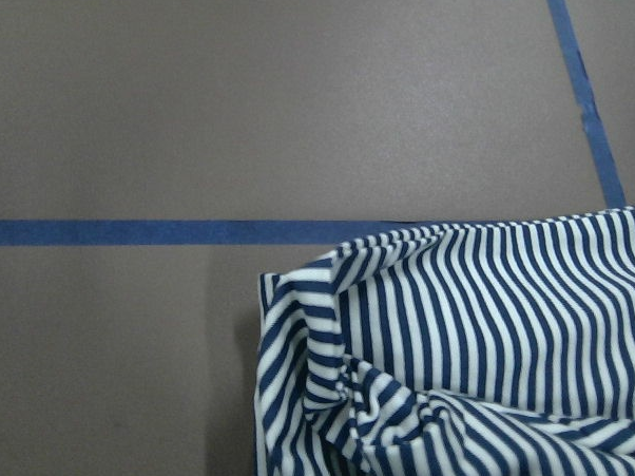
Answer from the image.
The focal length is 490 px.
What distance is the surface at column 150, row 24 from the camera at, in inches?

8.5 in or so.

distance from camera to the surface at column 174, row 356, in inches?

Maybe 6.6 in.

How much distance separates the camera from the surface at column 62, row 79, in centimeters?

It's roughly 20.1 cm from the lens.

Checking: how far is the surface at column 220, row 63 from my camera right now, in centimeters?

Somewhere near 21.2 cm.

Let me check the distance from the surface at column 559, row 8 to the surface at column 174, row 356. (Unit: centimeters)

I get 24.3 cm.

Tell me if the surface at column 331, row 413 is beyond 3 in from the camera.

Yes

